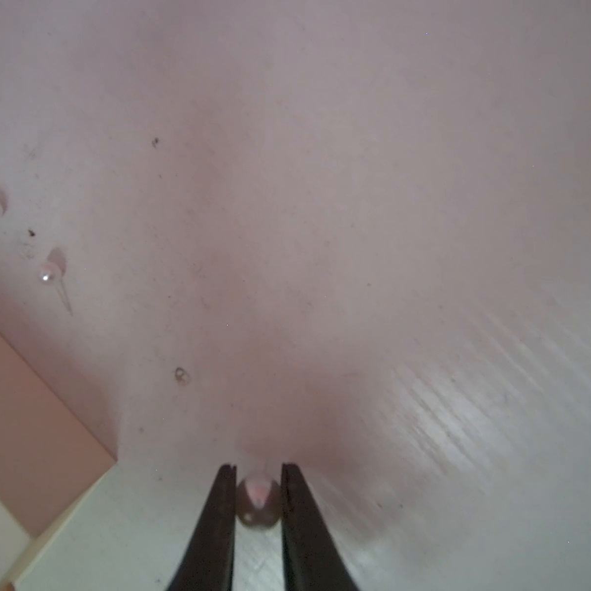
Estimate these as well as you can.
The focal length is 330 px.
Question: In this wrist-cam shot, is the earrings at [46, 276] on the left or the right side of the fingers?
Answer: Left.

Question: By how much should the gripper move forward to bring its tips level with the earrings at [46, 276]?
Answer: 4.2 cm.

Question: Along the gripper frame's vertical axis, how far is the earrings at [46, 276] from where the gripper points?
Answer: 4.2 cm up.

